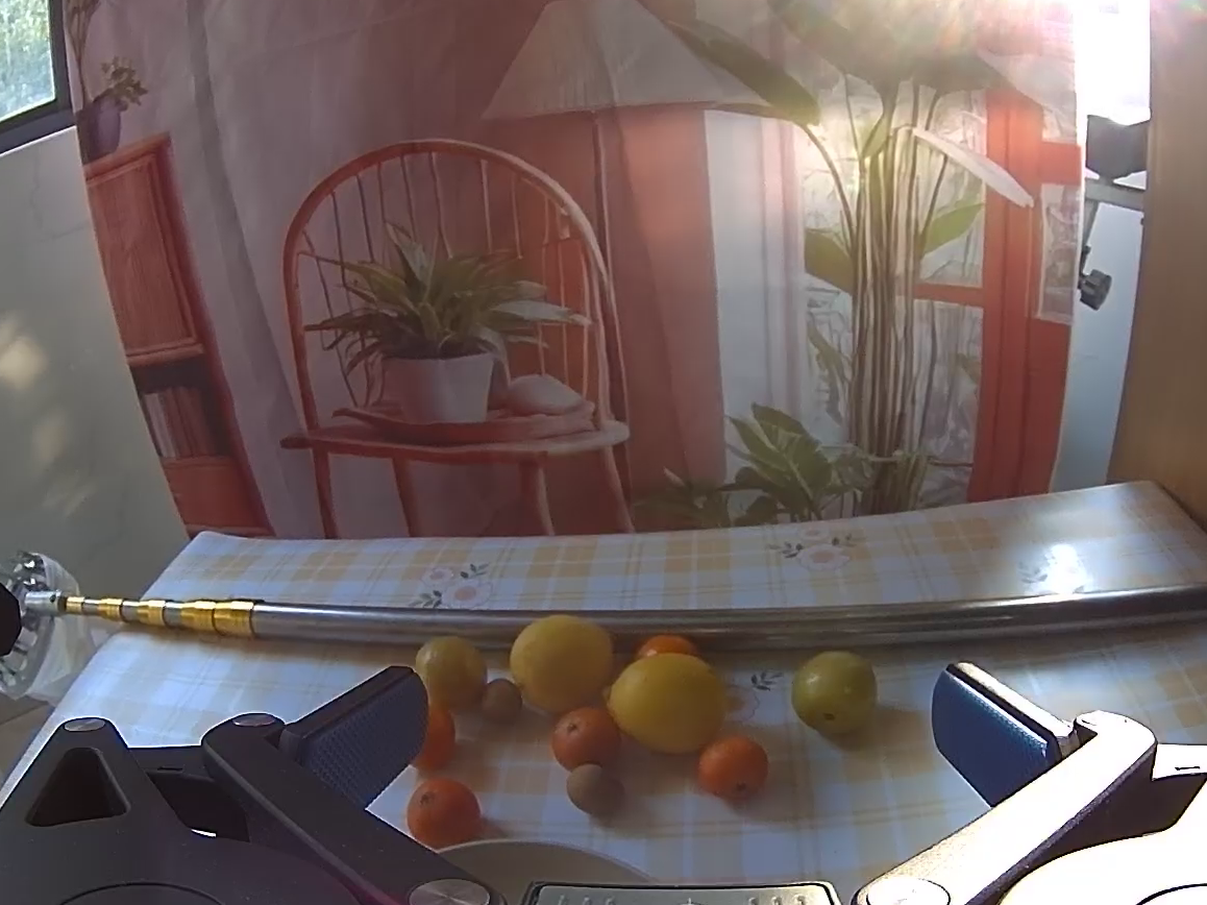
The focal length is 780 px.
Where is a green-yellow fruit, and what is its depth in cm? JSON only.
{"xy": [834, 688], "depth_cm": 40.3}
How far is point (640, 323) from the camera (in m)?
0.826
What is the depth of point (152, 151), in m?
0.752
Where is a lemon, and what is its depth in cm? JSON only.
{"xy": [562, 655], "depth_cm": 43.5}
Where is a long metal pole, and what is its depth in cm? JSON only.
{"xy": [996, 617], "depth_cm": 45.9}
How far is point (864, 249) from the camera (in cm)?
75.0
